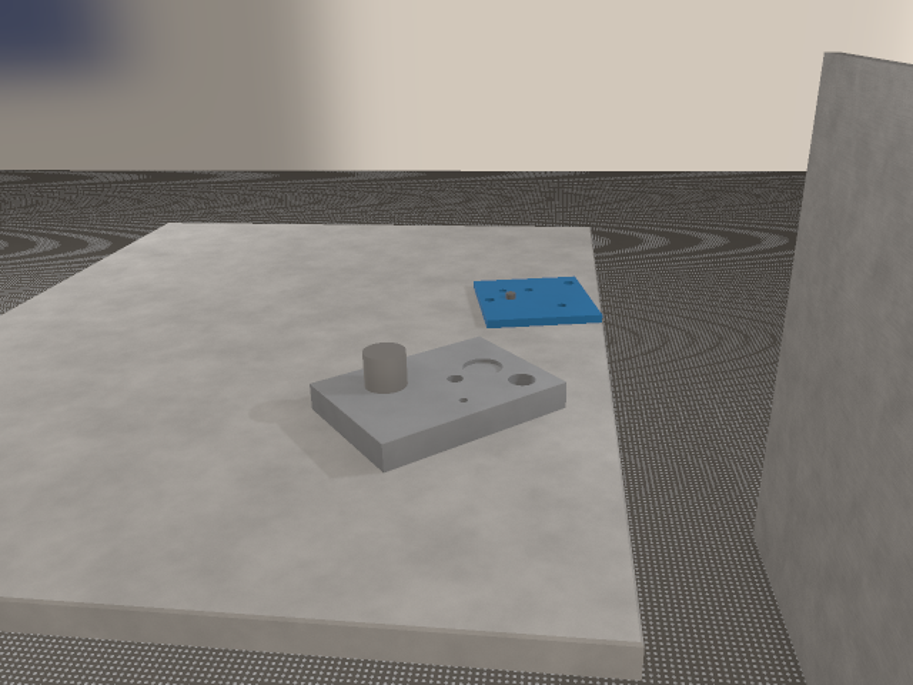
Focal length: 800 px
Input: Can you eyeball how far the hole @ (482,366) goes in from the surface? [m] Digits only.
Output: 0.005
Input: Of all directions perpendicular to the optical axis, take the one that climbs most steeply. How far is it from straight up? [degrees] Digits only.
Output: 23
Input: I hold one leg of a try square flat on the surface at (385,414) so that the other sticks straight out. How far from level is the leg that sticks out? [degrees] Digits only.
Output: 90
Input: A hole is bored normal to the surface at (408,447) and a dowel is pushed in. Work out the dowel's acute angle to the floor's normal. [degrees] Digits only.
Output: 90
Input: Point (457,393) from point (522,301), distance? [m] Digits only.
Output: 0.299
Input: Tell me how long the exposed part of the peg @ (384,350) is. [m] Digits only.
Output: 0.034
